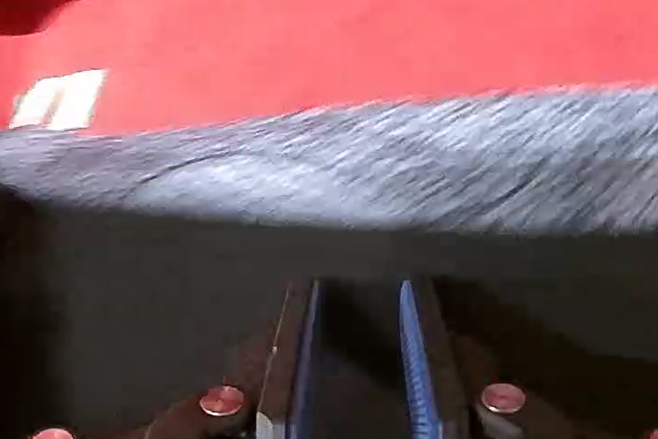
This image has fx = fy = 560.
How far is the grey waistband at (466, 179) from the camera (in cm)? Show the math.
Real size ≈ 3.0 cm
Edge pixels: (462, 98), (469, 234)
Size in pixels = √((469 - 462)² + (234 - 98)²) = 136 px
Distance = focal length · real size / size in pixels = 560 · 3.0 / 136 = 12.4 cm
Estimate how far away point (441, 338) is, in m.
0.094
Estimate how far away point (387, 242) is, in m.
0.128
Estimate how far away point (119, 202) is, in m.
0.161
